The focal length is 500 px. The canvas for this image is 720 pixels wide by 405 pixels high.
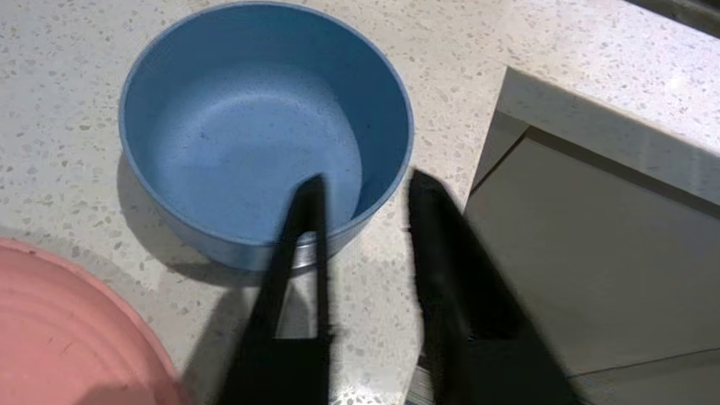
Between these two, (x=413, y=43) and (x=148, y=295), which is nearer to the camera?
(x=148, y=295)

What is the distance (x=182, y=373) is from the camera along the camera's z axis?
0.651 feet

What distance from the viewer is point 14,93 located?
236 millimetres

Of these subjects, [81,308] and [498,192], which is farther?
[498,192]

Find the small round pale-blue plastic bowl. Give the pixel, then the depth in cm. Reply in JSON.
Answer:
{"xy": [249, 109], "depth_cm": 24.6}

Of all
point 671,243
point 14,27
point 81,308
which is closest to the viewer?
point 81,308

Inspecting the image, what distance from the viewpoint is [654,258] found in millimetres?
467

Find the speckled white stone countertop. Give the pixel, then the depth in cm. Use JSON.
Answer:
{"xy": [8, 118], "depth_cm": 22.9}

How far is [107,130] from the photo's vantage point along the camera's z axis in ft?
0.769

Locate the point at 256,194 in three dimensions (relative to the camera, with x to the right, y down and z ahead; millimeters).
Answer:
(-49, -4, 229)

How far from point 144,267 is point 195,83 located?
0.290 ft

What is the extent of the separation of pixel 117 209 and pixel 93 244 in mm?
19

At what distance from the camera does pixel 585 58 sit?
1.106 feet

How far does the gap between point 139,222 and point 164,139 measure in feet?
0.132

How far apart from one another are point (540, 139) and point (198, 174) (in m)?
0.268

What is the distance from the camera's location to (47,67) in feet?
0.802

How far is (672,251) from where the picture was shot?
45.3 centimetres

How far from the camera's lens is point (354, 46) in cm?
22.5

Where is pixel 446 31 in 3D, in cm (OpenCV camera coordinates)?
(5.3, -10.8, 31.9)
